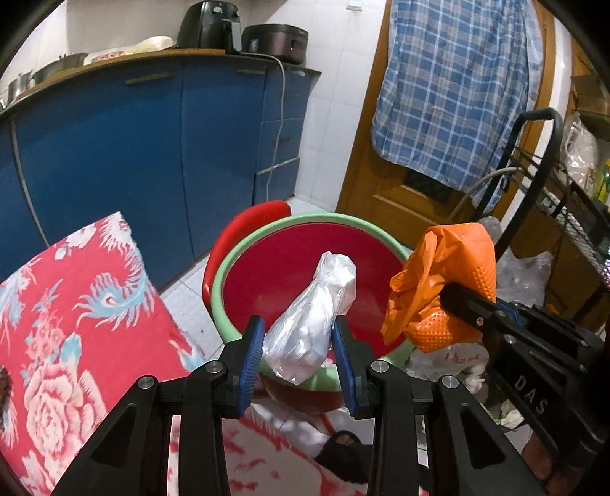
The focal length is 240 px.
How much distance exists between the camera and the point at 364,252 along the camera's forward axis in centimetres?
32.7

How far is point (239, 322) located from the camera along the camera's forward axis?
0.882ft

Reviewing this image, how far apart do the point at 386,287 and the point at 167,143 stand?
0.622 meters

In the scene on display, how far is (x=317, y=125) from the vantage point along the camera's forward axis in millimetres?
1061

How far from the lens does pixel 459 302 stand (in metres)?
0.106

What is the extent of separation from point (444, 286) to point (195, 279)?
86.6 centimetres

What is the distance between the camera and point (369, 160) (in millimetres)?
1025

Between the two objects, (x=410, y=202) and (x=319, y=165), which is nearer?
(x=410, y=202)

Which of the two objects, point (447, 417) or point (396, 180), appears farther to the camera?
point (396, 180)

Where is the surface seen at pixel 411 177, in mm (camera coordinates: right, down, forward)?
(536, -396, 977)

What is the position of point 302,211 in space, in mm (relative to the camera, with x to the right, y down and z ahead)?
(18, -271, 1283)

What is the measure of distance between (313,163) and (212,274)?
1079mm

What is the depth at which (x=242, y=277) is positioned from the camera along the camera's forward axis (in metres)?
0.292

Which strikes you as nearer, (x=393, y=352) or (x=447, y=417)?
(x=447, y=417)

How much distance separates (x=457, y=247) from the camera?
104 millimetres

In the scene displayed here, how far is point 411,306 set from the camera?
108 millimetres

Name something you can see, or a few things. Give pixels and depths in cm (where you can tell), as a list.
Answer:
- clear bag (313, 327)
- red bin (289, 275): 36.7 cm

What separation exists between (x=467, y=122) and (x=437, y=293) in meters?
1.029
